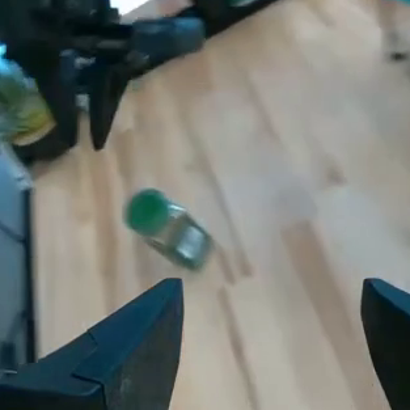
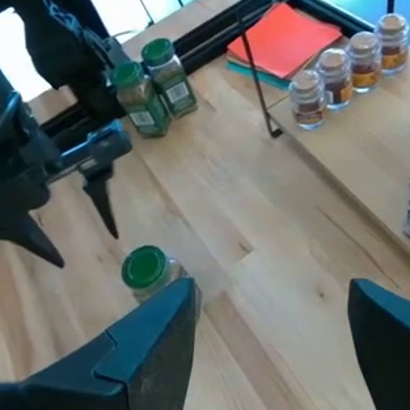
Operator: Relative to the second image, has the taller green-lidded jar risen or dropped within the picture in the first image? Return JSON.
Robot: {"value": "dropped"}
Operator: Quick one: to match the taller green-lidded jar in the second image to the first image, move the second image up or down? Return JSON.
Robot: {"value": "down"}
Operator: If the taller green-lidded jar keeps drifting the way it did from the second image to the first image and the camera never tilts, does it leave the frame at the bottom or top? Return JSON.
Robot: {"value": "bottom"}
